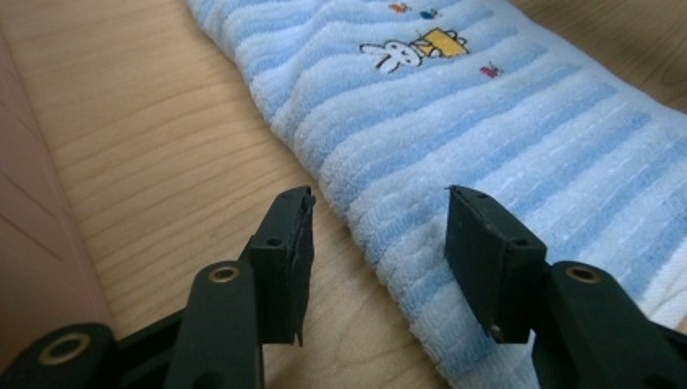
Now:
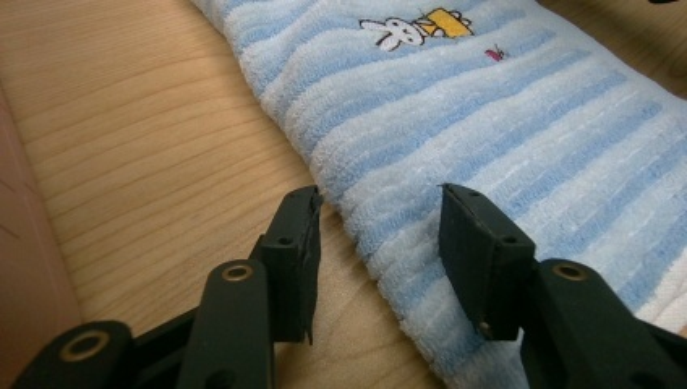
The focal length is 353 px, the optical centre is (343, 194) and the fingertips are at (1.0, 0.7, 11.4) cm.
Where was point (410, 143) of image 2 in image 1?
[412, 154]
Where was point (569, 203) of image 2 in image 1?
[561, 213]
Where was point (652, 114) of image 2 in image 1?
[641, 124]
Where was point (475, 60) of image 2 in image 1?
[470, 78]
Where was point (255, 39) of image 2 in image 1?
[264, 68]
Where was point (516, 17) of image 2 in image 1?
[509, 34]
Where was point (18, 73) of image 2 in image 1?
[50, 106]
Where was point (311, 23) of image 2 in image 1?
[314, 50]
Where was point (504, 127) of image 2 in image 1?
[499, 142]
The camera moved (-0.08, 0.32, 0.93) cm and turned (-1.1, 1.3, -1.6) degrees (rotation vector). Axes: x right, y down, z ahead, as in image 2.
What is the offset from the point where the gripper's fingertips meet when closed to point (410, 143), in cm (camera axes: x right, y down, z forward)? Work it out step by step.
In image 1: (412, 154)
Lens distortion: small
Without the rotation = (412, 154) rotated by (1.1, -1.3, 1.6) degrees = (405, 149)
Disparity in y = 149 - 143 = 6 px, too small to triangulate
Estimated depth ~ 11.1 cm
Right of the camera = (x - centre x) * depth / focal length = (410 - 343) * 11.1 / 353 = 2.1 cm
Down from the camera = (y - centre y) * depth / focal length = (143 - 194) * 11.1 / 353 = -1.6 cm
Offset = (right, down, depth) - fingertips = (2.1, -1.6, 11.1) - (1.0, 0.7, 11.4) = (1.1, -2.3, -0.3) cm
Would closing now pinch that exact spot? no
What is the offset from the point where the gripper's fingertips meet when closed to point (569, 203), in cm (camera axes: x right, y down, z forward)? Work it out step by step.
In image 1: (561, 213)
Lens distortion: small
Without the rotation = (561, 213) rotated by (1.1, -1.3, 1.6) degrees = (549, 212)
Disparity in x = 549 - 569 = -20 px
Pixels from centre = 549 - 343 = 206 px
Depth = (focal length * move right - pixels from centre * move ahead) / disparity = (353 * (-0.08) - 206 * 0.93) / (-20) = (-28.24 - 191.58) / (-20) = -219.82 / (-20) = 11.0 cm
Right of the camera = (x - centre x) * depth / focal length = (569 - 343) * 11.0 / 353 = 7.0 cm
Down from the camera = (y - centre y) * depth / focal length = (203 - 194) * 11.0 / 353 = 0.3 cm
Offset = (right, down, depth) - fingertips = (7.0, 0.3, 11.0) - (1.0, 0.7, 11.4) = (6.0, -0.4, -0.4) cm
Would closing now pinch that exact spot? no
